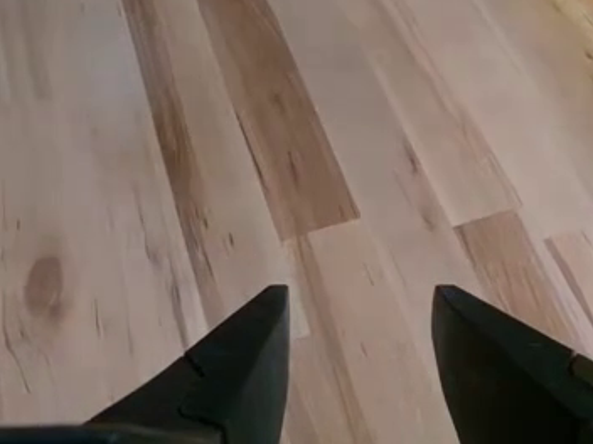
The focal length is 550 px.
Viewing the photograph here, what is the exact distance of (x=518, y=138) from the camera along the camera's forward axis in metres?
0.311

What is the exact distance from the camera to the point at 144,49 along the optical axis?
1.058ft

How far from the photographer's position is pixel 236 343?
0.259 feet

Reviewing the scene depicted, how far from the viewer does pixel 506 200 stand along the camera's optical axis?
291 millimetres

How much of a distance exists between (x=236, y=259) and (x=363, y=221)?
6.7 centimetres

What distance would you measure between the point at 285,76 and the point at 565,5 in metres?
0.208

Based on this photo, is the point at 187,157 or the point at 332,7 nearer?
the point at 187,157

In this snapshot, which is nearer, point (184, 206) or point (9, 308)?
point (9, 308)

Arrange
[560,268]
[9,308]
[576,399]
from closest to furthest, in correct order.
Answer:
1. [576,399]
2. [9,308]
3. [560,268]

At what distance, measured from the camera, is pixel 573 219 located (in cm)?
28.8

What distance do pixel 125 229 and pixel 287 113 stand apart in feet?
0.357

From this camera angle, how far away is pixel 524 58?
13.42 inches

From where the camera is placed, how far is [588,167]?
1.000 feet

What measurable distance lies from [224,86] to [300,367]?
16.5cm

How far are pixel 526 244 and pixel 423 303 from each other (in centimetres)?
6.7

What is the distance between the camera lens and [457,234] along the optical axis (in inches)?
11.02

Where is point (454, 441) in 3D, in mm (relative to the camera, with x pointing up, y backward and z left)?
(-95, -234, -68)

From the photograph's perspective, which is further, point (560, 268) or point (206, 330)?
point (560, 268)

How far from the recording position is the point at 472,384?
8.4 centimetres

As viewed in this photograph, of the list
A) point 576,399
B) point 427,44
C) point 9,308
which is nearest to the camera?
point 576,399

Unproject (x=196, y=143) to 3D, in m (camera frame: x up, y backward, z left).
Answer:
(0.042, -0.295, 0.053)

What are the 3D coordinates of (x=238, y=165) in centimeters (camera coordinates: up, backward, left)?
(3.0, -29.1, 3.0)

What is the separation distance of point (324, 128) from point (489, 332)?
0.235m
